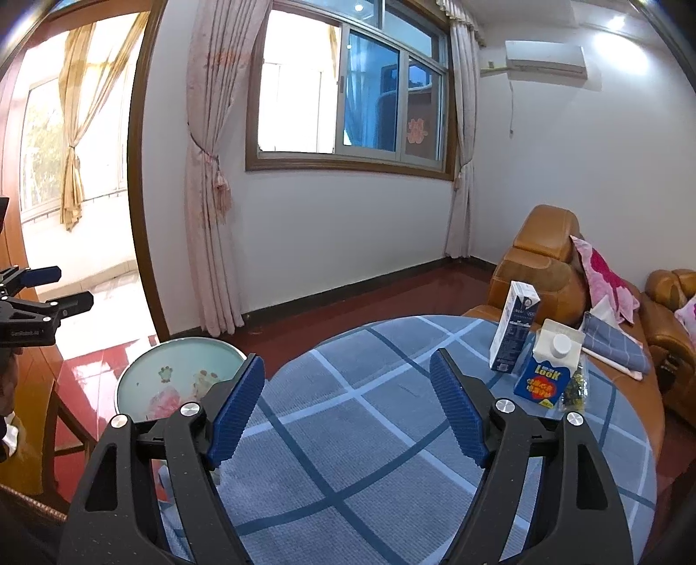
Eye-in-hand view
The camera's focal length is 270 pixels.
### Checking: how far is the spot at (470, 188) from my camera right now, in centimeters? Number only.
219.7

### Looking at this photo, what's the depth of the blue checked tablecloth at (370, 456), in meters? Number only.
0.235

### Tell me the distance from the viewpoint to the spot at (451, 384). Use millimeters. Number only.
88

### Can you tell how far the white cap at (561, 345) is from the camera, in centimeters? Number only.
25.4

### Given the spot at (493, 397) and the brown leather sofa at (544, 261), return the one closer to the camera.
spot at (493, 397)

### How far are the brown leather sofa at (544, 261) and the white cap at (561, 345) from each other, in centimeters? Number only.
93.4

